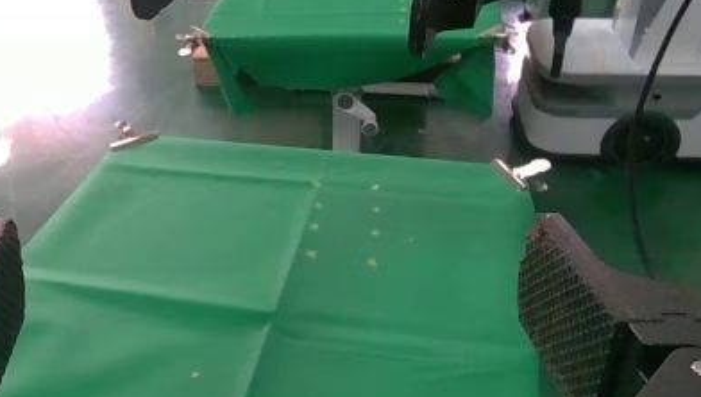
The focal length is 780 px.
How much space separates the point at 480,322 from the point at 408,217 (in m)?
0.201

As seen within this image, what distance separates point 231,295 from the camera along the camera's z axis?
2.798 ft

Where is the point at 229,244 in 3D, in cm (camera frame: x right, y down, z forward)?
(-14.8, 5.5, 93.3)

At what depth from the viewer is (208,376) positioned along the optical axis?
2.452 feet

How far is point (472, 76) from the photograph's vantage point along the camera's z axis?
188.2 centimetres

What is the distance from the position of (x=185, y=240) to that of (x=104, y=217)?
11.8 centimetres

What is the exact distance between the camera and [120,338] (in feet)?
2.543

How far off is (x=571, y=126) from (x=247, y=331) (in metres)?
1.883

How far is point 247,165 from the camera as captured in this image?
42.81 inches

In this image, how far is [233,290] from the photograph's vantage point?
2.825 ft

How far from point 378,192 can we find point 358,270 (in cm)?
17.6

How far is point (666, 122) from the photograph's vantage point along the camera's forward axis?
2429mm

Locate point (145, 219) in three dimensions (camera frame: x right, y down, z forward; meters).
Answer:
(-0.260, 0.026, 0.960)

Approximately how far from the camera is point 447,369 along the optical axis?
800 mm

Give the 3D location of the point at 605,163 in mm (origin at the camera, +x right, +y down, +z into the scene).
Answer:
(775, -108, 2580)

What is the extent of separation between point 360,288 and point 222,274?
15.6 centimetres

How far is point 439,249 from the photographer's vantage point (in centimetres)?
96.8
